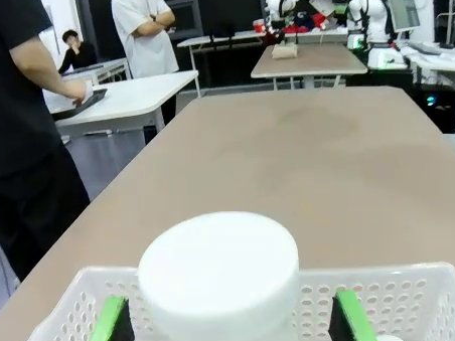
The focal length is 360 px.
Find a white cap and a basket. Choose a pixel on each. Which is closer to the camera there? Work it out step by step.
White cap: pixel (218, 276), depth ≈ 10.9 cm
Basket: pixel (418, 303), depth ≈ 23.7 cm
Depths: 10.9 < 23.7
Closer to the camera: white cap
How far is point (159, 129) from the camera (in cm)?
134.0
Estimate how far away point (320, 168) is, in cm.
53.7
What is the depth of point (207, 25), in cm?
379.9
